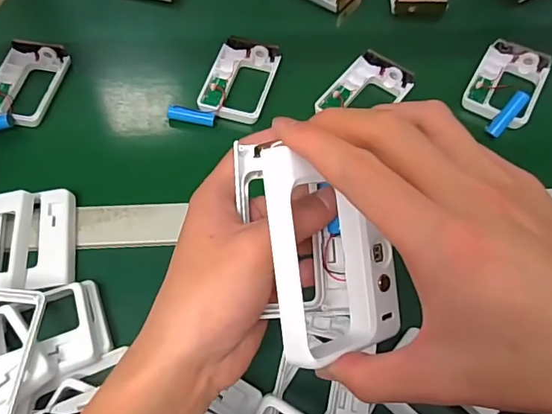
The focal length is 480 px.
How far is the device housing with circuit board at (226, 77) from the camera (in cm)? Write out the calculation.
Endpoints: (254, 41), (224, 119)
True span ≈ 9.0 cm
Span in the image = sqrt((254 - 224)^2 + (119 - 41)^2) = 84 px
Depth = focal length * true span / span in the image = 480 * 9.0 / 84 = 51.4 cm
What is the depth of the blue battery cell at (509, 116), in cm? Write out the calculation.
Endpoints: (528, 93), (490, 136)
True span ≈ 5.8 cm
Span in the image = sqrt((528 - 490)^2 + (136 - 93)^2) = 57 px
Depth = focal length * true span / span in the image = 480 * 5.8 / 57 = 48.8 cm
